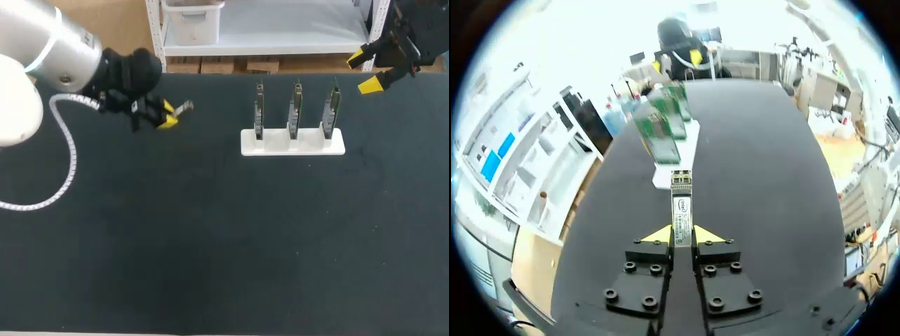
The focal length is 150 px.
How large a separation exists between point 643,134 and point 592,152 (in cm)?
168.1

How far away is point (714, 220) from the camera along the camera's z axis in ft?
0.840

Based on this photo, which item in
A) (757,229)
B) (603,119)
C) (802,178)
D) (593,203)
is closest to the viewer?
(757,229)

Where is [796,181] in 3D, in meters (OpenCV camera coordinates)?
(0.259, 0.022, 0.259)

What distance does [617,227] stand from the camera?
28.2 cm

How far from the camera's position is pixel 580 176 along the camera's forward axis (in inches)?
52.88

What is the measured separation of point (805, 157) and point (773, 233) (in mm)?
229

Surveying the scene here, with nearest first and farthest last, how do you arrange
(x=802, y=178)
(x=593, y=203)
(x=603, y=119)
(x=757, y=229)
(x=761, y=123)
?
(x=757, y=229), (x=802, y=178), (x=593, y=203), (x=761, y=123), (x=603, y=119)

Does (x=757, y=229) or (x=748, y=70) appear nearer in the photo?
(x=757, y=229)

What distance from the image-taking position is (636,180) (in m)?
0.355

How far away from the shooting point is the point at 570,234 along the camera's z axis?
11.19 inches

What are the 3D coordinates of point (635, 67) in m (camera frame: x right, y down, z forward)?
(-0.846, -1.888, 2.100)

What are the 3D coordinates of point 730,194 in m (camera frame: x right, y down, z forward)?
(0.096, 0.046, 0.282)

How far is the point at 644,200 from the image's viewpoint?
0.314 meters

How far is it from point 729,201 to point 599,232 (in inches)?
11.70

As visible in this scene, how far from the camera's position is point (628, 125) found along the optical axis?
21.20 inches

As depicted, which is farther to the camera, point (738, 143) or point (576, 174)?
point (576, 174)

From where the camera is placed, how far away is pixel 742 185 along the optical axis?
11.30 inches

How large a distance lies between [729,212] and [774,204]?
0.093m

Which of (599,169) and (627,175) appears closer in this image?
(627,175)

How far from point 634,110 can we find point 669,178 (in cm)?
162.8

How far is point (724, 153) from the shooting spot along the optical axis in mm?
350

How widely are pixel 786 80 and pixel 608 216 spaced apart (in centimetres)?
279.2
